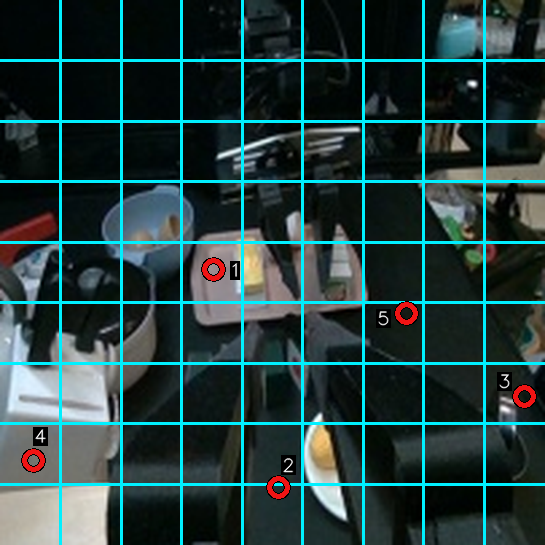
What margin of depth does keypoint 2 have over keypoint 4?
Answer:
Roughly 0.102 metres farther from the camera.
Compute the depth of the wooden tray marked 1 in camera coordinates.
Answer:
The camera is 0.548 metres from the wooden tray marked 1.
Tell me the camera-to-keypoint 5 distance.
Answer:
About 0.510 metres from the camera.
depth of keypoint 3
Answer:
0.434 metres from the camera.
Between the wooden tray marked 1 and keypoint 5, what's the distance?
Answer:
0.246 metres
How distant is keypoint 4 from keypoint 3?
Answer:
They're about 0.449 metres apart.
